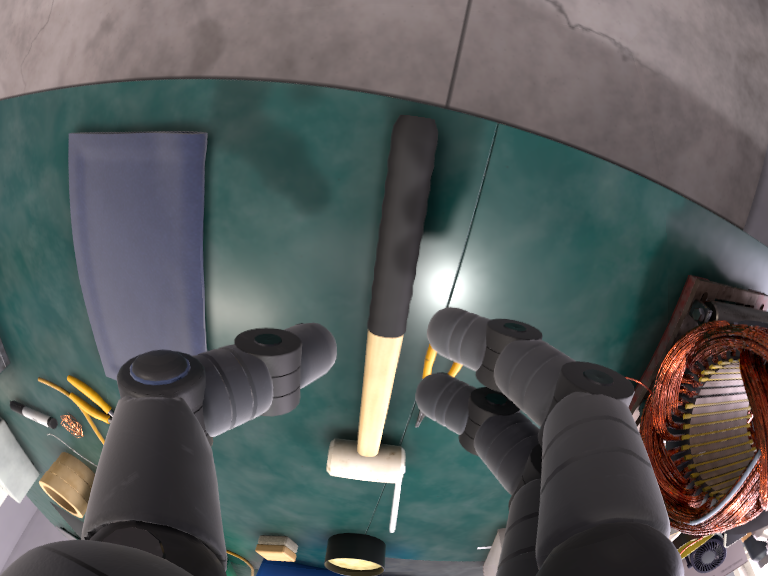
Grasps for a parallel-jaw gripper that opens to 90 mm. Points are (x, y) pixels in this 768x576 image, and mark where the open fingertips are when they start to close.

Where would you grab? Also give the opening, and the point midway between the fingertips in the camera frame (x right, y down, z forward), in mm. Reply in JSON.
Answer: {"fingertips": [[352, 330], [420, 334]], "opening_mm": 46, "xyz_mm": [2, 30, 243]}

